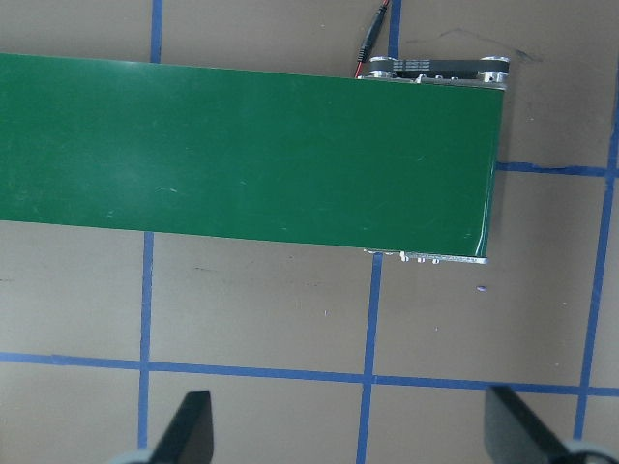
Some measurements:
range to the surface at (516, 218) (centimetres)	46.8
sensor-to-surface at (511, 105) distance (centimetres)	45.6
camera proximity the surface at (408, 335) vs the surface at (163, 221)	surface at (163, 221)
distance from the surface at (163, 221) to the surface at (511, 105) (centimetres)	36.0
lens-to-surface at (485, 111) distance (centimetres)	38.9
